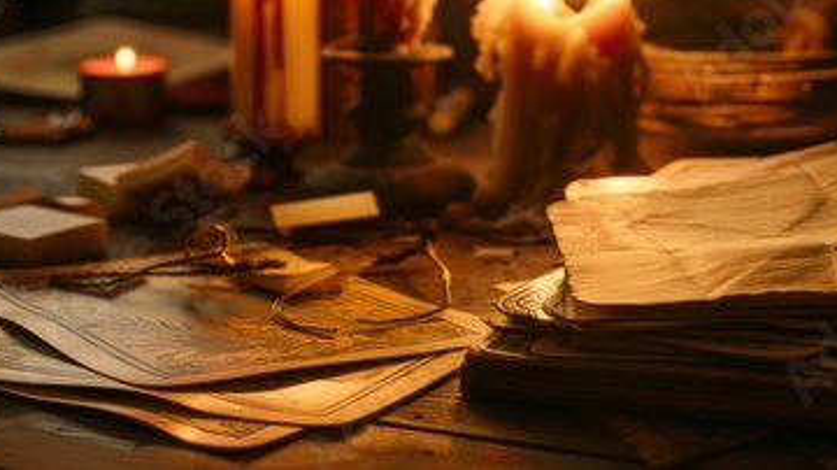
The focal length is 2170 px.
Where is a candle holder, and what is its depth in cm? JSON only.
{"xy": [391, 138], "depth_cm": 94.1}
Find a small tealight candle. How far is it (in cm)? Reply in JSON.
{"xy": [124, 87], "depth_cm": 111.8}
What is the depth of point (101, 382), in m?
0.758
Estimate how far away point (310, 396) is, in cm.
75.5
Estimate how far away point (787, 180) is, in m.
0.831
